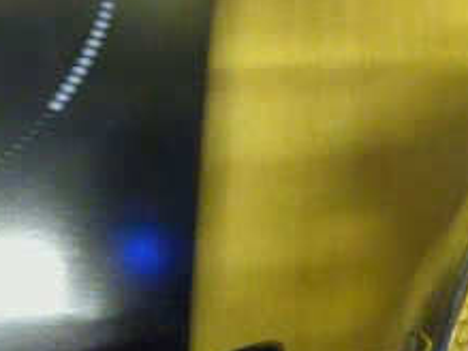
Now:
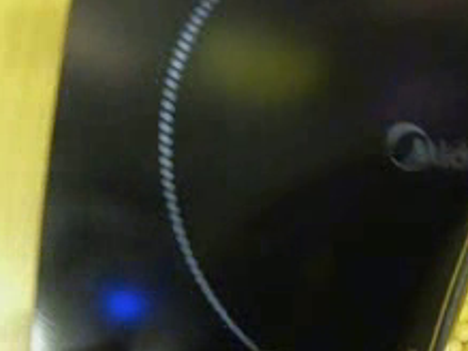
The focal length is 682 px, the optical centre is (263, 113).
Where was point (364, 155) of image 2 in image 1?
out of view
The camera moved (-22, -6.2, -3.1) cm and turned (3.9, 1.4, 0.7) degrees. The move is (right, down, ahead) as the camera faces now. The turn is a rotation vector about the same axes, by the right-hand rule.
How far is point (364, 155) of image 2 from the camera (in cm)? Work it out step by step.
Same point in image 1: out of view, so can't triangulate
Estimated depth ≈ 22.4 cm
